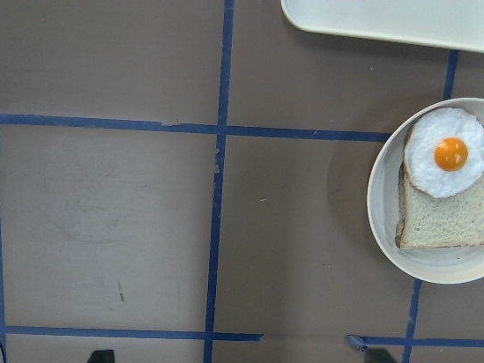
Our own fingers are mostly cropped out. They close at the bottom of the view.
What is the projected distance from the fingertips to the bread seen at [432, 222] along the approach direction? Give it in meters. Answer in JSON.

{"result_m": 0.287}

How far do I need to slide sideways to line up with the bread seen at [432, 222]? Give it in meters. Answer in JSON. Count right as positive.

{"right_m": 0.232}

